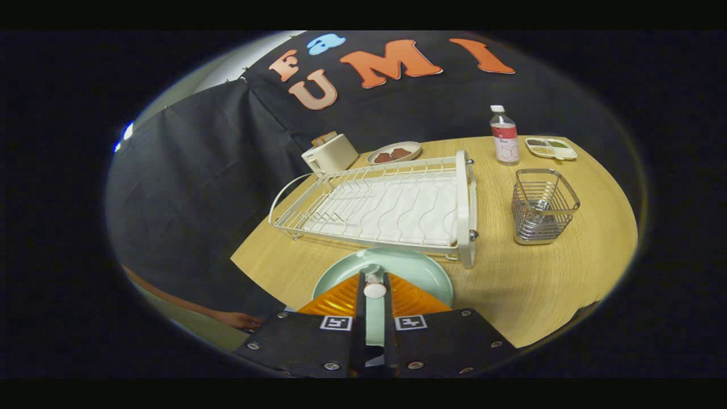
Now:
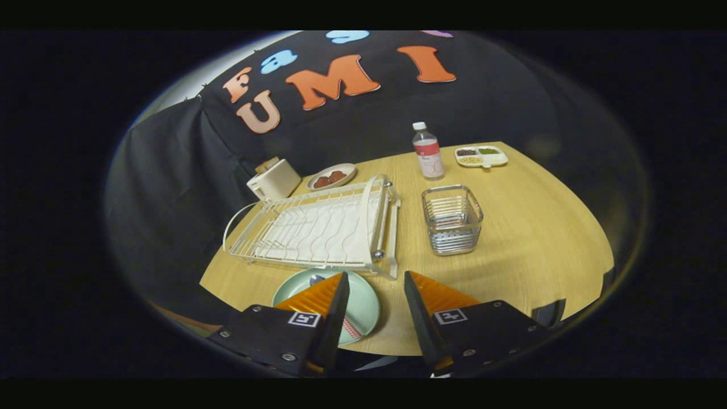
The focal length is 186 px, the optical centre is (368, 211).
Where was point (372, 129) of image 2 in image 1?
[439, 109]
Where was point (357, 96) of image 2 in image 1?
[419, 78]
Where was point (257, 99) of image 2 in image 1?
[310, 77]
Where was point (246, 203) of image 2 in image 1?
[298, 175]
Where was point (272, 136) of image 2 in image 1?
[327, 113]
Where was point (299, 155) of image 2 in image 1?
[355, 132]
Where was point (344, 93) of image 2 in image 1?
[405, 74]
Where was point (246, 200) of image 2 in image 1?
[296, 173]
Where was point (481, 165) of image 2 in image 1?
[554, 156]
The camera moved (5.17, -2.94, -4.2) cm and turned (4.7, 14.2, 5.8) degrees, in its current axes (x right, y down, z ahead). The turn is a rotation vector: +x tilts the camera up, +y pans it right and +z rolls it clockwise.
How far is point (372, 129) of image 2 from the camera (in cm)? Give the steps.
Match in image 1: (439, 109)
Lens distortion: too large to triangulate
Depth by eye ≈ 65.1 cm
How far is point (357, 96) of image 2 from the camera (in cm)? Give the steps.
Match in image 1: (419, 78)
Lens distortion: too large to triangulate
Depth by eye ≈ 56.5 cm
